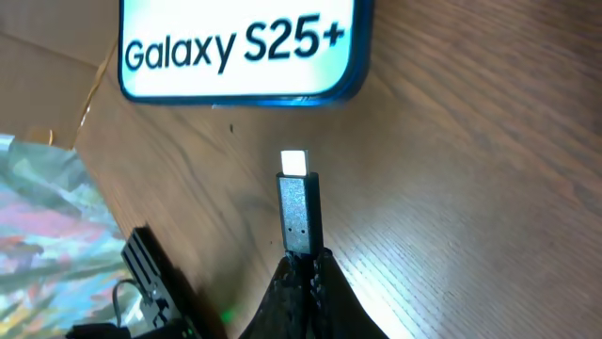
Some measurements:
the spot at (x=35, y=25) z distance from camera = 55.3 cm.
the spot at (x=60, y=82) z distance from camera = 62.3 cm.
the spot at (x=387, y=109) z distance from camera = 31.8 cm.
